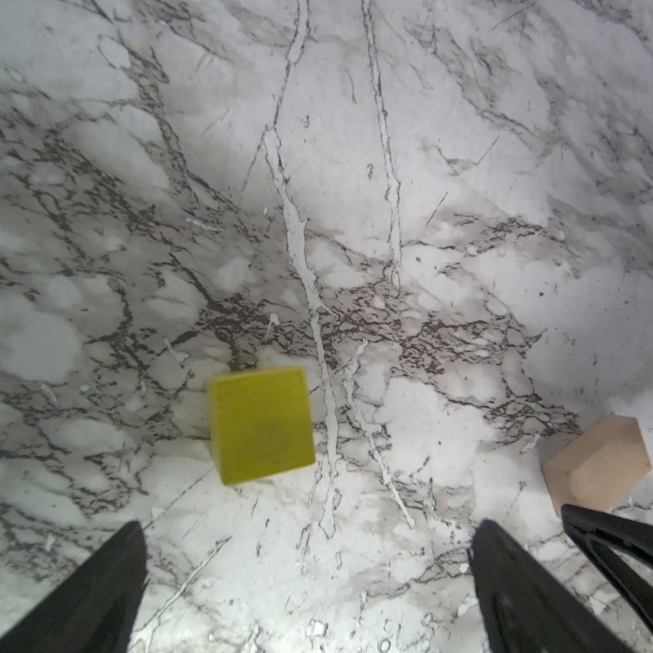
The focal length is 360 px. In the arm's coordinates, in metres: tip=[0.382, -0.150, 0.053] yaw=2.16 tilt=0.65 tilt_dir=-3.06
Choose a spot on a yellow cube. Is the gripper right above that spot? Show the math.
Yellow cube: at (256, 402)
Going straight down, the gripper lands at: (258, 489)
Gap right in the picture: about -0.008 m
Gap up in the picture: about 0.033 m
Picture right, in the arm's axes = (cos(yaw), sin(yaw)) = (cos(2.16), sin(2.16)) = (-0.556, 0.831)
Picture up, in the arm's axes = (-sin(yaw), cos(yaw)) = (-0.831, -0.556)
Move = gap right * picture right + gap up * picture up = -0.008 * (-0.556, 0.831) + 0.033 * (-0.831, -0.556) = (-0.023, -0.025) m
New position = tip + move = (0.382, -0.150) + (-0.023, -0.025) = (0.359, -0.175) m
Length of the move = sqrt((-0.023)^2 + (-0.025)^2) = 0.034 m
Lined up (within 0.02 m)? 0.034 >= 0.02, so no
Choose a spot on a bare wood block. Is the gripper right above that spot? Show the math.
Bare wood block: at (593, 472)
Going straight down, the gripper lands at: (258, 489)
Gap right in the picture: about 0.163 m
Gap up in the picture: about -0.004 m
Picture right, in the arm's axes = (cos(yaw), sin(yaw)) = (cos(2.16), sin(2.16)) = (-0.556, 0.831)
Picture up, in the arm's axes = (-sin(yaw), cos(yaw)) = (-0.831, -0.556)
Move = gap right * picture right + gap up * picture up = 0.163 * (-0.556, 0.831) + (-0.004) * (-0.831, -0.556) = (-0.087, 0.138) m
New position = tip + move = (0.382, -0.150) + (-0.087, 0.138) = (0.295, -0.012) m
Length of the move = sqrt((-0.087)^2 + 0.138^2) = 0.163 m
Lined up (within 0.02 m)? 0.163 >= 0.02, so no
